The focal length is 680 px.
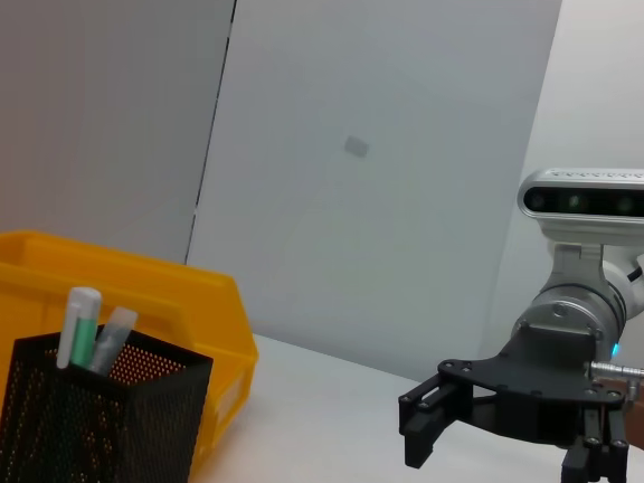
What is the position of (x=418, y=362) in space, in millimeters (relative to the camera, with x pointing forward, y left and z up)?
(864, -122, -154)

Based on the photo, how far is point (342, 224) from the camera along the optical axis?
0.879 m

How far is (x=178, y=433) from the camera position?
354mm

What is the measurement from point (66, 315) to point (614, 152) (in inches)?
86.55

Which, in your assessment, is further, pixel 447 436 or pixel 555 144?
pixel 555 144

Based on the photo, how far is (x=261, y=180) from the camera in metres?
0.901

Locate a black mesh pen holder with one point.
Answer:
(97, 424)

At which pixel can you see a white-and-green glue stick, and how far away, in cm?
[77, 325], 31.6 cm

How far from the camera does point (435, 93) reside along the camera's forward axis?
0.843 metres

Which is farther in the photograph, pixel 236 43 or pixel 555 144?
pixel 555 144

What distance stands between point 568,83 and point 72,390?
2.212 m

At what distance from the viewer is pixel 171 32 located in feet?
2.535

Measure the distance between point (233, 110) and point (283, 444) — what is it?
0.493 metres

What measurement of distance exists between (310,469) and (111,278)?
0.733 feet

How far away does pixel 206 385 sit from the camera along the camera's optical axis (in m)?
0.367

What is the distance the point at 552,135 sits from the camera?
226.1cm

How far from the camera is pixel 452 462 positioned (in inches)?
23.48

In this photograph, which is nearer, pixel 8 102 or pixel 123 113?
pixel 8 102

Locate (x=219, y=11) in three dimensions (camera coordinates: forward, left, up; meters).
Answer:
(0.865, 0.130, 0.292)

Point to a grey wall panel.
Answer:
(357, 145)
